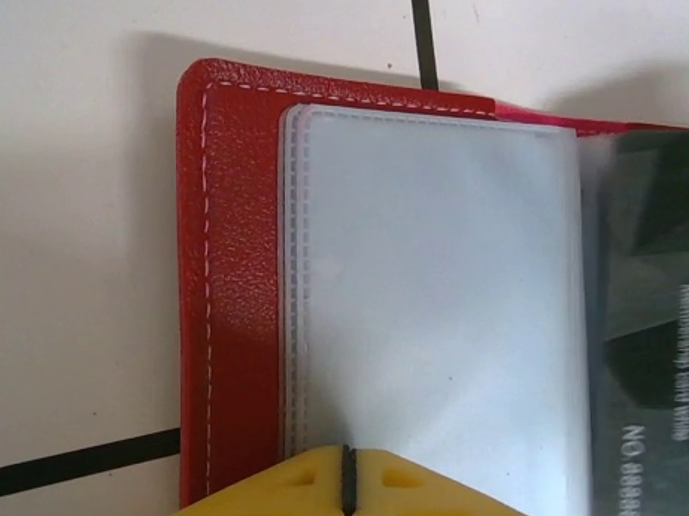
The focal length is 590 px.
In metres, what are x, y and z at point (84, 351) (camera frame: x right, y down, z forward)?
(-0.037, 0.013, 0.084)

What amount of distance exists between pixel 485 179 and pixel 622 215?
0.031 metres

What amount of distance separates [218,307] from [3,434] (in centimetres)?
3.3

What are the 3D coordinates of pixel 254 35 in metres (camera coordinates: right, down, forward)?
(-0.015, -0.037, 0.097)

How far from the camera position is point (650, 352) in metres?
0.109

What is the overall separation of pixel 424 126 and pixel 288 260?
0.032 metres

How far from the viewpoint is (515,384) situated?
0.104 m

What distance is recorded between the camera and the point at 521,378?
0.343 ft

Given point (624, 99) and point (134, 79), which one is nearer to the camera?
point (134, 79)

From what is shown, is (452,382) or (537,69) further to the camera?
(537,69)

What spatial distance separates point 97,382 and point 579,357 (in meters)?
0.085

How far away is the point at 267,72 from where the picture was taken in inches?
3.43

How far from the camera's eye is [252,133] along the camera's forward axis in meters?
0.085

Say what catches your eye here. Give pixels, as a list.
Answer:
- clear sleeve (433, 290)

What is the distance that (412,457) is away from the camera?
9.6cm

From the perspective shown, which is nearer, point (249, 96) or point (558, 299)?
point (249, 96)

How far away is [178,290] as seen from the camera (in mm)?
90

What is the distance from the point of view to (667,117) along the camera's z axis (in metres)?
0.142
